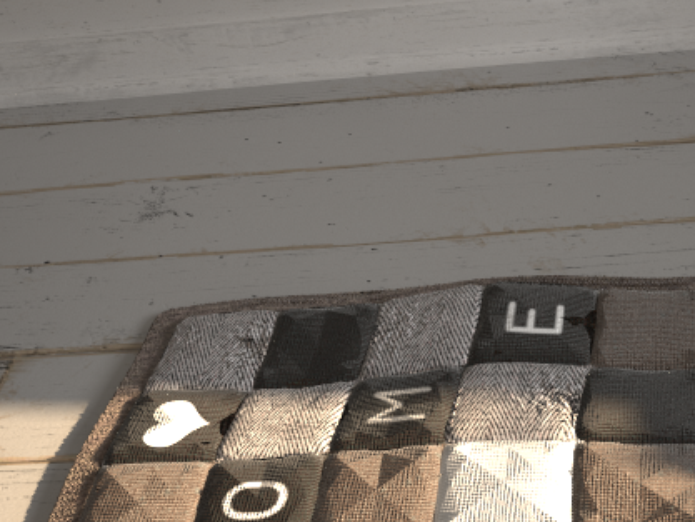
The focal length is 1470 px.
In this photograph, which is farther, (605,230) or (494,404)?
(605,230)

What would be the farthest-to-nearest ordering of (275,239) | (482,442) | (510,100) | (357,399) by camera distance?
(510,100) > (275,239) > (357,399) > (482,442)

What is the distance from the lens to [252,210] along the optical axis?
1.66m

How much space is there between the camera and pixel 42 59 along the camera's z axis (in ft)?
6.42

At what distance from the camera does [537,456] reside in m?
1.19

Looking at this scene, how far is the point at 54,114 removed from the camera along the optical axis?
6.41 ft

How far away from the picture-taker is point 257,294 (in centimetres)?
151

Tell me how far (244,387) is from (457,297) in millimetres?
215

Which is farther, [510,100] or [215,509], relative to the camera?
[510,100]

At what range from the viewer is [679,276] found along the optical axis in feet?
4.57

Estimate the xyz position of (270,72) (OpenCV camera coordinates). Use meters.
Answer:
(-0.09, -0.24, 1.89)

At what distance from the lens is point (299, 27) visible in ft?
6.11

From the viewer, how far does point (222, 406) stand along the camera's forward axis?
1.34 metres

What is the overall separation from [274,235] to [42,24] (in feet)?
1.73

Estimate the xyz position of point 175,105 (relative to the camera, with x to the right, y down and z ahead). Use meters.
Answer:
(-0.21, -0.19, 1.91)

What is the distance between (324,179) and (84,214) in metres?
0.28

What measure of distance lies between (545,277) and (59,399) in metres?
0.48

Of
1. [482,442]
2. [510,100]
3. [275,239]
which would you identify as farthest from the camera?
[510,100]

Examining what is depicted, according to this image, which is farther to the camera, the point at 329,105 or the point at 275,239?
the point at 329,105

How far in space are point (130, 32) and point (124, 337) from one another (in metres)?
0.56

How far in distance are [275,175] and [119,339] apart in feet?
1.02

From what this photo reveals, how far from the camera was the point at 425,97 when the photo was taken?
5.88 feet

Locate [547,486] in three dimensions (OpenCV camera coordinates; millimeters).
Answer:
(159, 180, 1163)
